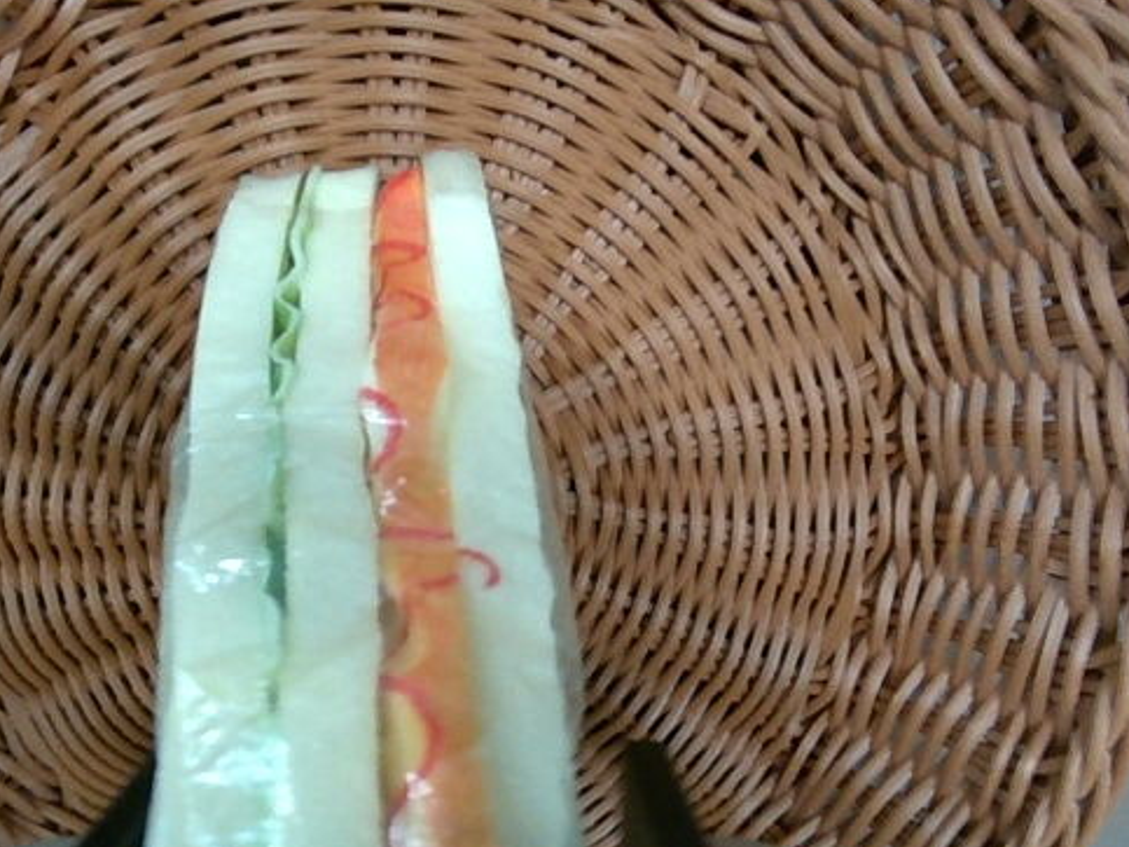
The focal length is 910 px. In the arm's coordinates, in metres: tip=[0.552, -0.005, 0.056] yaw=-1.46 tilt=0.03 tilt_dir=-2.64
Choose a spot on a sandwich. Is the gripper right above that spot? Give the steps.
Sandwich: at (361, 614)
Where the gripper would land: (430, 685)
Offset right in the image ≈ -0.003 m
Offset up in the image ≈ 0.046 m
Image right, in the arm's axes = (cos(yaw), sin(yaw)) = (cos(-1.46), sin(-1.46)) = (0.111, -0.994)
Image up, in the arm's axes = (-sin(yaw), cos(yaw)) = (0.994, 0.111)
Move = offset right × image right + offset up × image up = -0.003 × (0.111, -0.994) + 0.046 × (0.994, 0.111) = (0.045, 0.008) m
New position = tip + move = (0.552, -0.005) + (0.045, 0.008) = (0.597, 0.003) m
Length of the move = √(0.045² + 0.008²) = 0.046 m
Lined up (within 0.02 m)? 0.046 ≥ 0.02, so no
